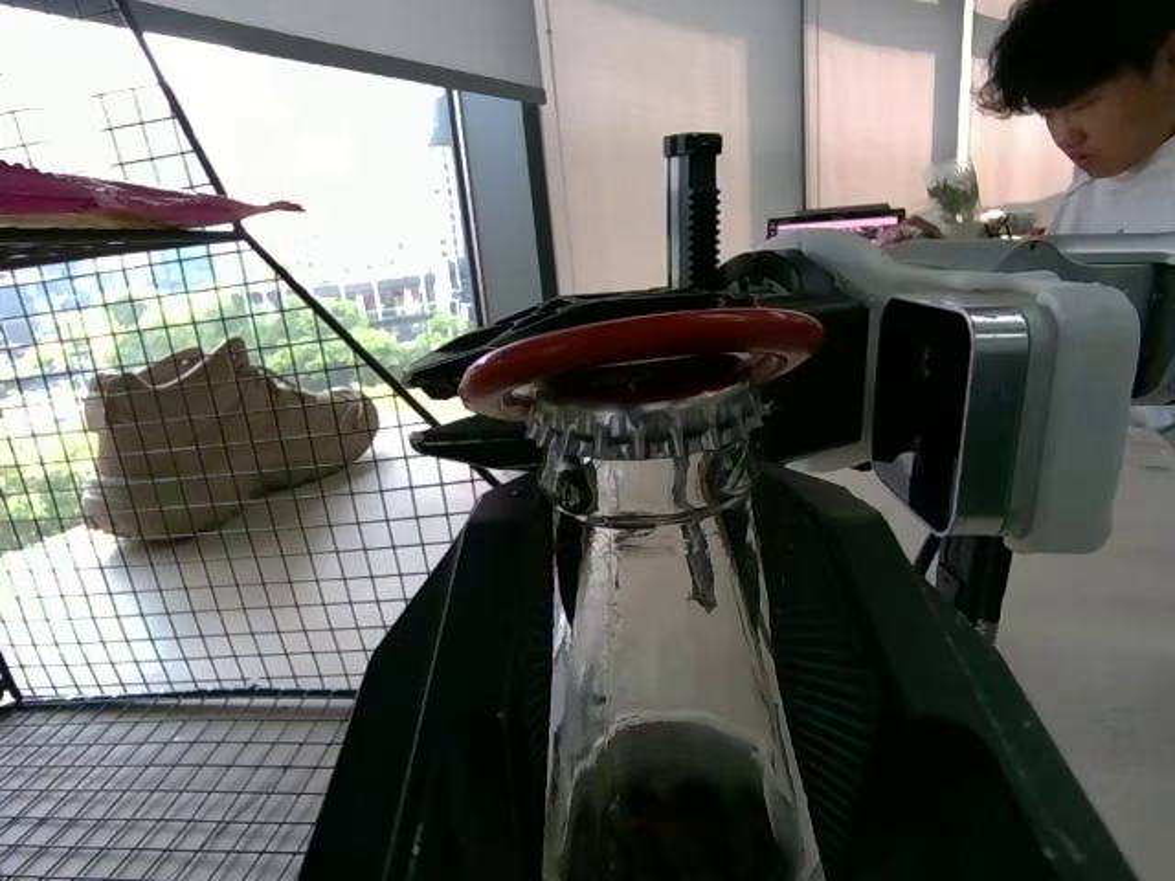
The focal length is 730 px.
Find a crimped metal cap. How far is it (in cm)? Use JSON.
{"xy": [711, 421], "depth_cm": 8.2}
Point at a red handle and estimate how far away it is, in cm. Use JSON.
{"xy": [777, 340], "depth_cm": 8.6}
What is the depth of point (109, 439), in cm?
48.9
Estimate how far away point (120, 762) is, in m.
0.29
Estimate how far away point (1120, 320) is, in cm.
10.2
